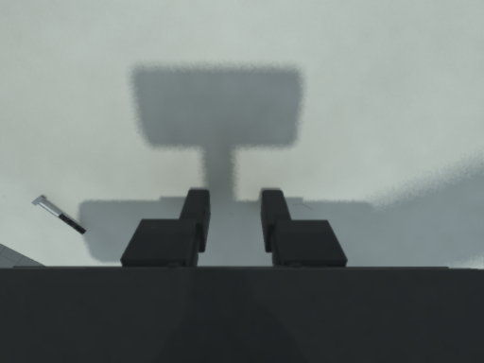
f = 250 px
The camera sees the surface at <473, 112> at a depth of 11 centimeters.
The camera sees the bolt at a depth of 12 centimeters.
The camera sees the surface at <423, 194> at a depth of 13 centimeters.
